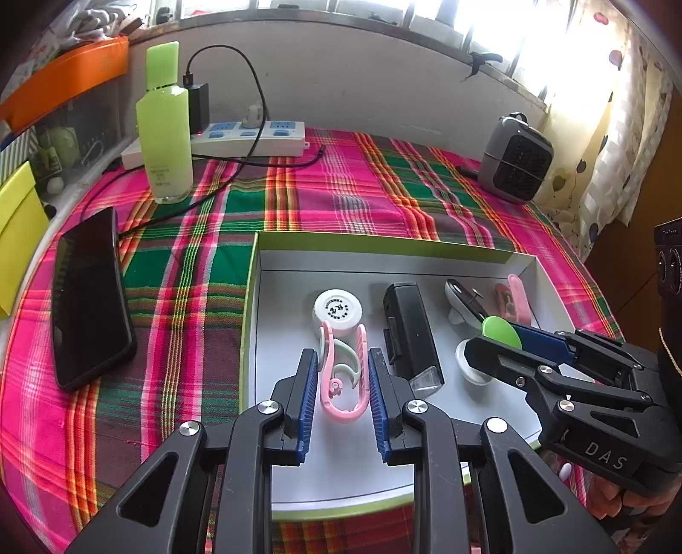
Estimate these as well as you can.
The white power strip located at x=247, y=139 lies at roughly 26 centimetres from the camera.
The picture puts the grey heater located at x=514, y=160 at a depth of 29 centimetres.
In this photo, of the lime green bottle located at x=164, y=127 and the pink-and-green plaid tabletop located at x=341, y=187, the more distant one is the pink-and-green plaid tabletop.
